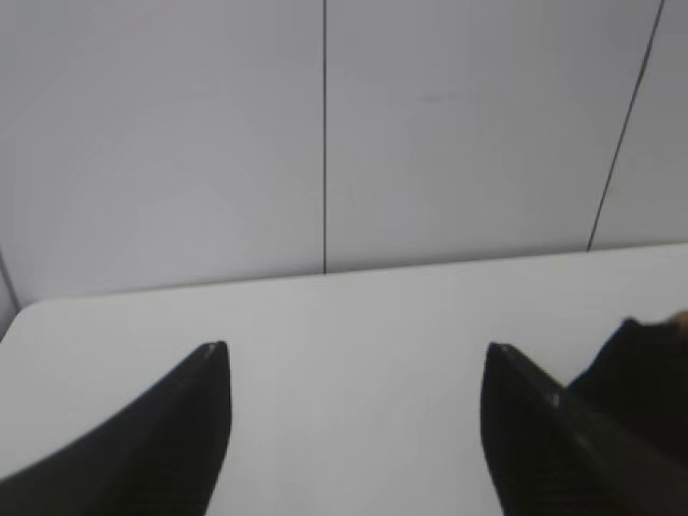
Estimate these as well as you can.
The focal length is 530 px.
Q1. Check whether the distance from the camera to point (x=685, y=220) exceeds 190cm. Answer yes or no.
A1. no

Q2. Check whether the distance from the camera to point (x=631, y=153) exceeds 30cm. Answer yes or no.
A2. yes

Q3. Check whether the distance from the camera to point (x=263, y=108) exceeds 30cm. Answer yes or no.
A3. yes

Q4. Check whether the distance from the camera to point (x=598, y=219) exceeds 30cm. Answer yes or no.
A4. yes

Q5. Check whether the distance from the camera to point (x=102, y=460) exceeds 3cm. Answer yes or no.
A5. yes

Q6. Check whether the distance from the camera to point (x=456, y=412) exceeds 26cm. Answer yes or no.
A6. yes

